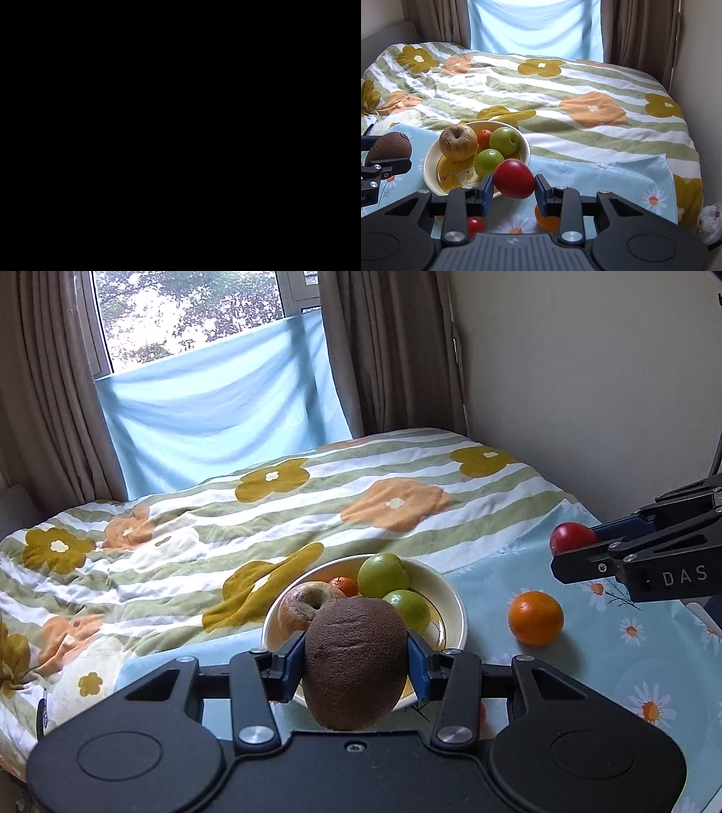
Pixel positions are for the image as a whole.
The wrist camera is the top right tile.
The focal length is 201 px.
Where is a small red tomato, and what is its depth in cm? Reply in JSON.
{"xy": [474, 225], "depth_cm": 25.7}
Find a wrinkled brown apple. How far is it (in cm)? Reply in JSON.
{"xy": [458, 142], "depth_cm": 34.3}
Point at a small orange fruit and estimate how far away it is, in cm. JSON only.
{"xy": [484, 138], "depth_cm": 39.1}
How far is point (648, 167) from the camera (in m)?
0.322
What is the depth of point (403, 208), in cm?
7.6
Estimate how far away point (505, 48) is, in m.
1.609
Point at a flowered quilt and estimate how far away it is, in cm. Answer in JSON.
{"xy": [564, 95], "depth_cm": 89.3}
